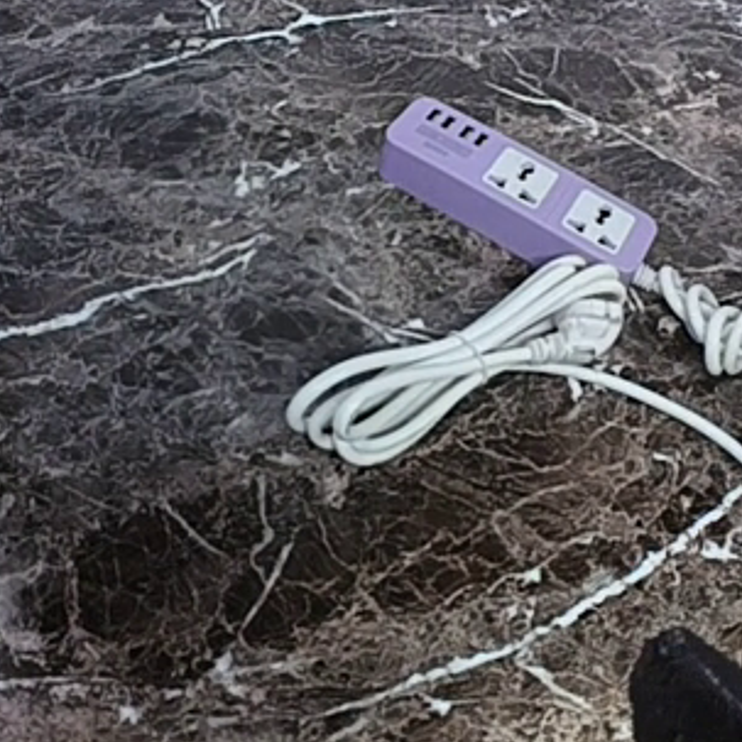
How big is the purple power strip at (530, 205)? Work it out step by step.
Real size ≈ 15.5 cm
Edges: (390, 130), (638, 264)
Apparent size = √((638 − 390)² + (264 − 130)²) = 282 px
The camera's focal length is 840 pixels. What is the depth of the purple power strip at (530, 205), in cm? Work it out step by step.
Depth = focal length × real size / apparent size = 840 × 15.5 / 282 = 46.2 cm
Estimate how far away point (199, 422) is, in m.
0.382
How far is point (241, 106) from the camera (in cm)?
51.8
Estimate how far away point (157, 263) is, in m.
0.439
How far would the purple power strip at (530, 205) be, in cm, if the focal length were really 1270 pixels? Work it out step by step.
Depth = focal length × real size / apparent size = 1270 × 15.5 / 282 = 69.8 cm
